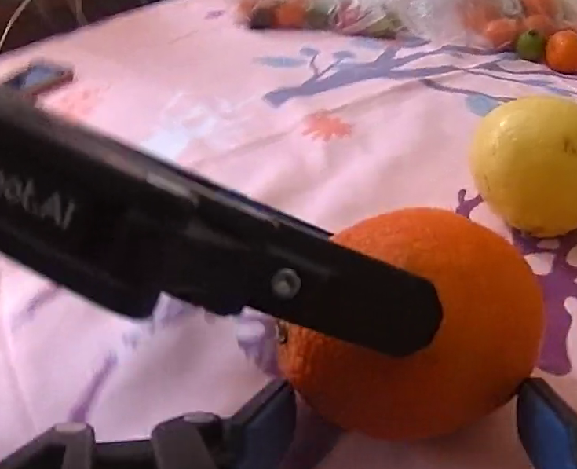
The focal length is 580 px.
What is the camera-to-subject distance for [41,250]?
3.08 inches

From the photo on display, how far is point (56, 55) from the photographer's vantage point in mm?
551

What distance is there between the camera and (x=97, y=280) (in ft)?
0.265

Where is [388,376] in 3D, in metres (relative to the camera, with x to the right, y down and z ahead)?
(0.022, 0.033, 0.131)

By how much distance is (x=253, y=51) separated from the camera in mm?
491

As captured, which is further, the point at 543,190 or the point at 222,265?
the point at 543,190

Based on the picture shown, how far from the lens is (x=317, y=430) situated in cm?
17.4

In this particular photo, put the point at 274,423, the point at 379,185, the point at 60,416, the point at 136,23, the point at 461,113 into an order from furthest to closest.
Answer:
the point at 136,23
the point at 461,113
the point at 379,185
the point at 60,416
the point at 274,423

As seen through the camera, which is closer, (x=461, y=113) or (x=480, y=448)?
(x=480, y=448)

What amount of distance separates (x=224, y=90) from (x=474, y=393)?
1.097 feet

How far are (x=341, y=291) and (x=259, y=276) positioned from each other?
0.053 ft

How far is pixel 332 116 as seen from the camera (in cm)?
36.0

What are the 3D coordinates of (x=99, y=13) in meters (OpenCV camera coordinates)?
(-0.300, -0.332, 0.821)

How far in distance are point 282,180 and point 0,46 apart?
2.114ft

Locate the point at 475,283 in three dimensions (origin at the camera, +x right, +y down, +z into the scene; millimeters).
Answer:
(40, 10, 120)

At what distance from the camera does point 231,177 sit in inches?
12.02

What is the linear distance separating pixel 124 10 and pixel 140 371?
76.9cm

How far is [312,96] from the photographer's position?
391mm

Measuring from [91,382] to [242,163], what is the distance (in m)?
0.157

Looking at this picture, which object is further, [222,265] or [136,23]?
[136,23]

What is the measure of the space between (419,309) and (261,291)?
0.107 feet

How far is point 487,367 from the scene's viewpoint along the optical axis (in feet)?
0.397

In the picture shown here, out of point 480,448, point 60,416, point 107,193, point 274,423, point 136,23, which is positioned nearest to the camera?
point 107,193
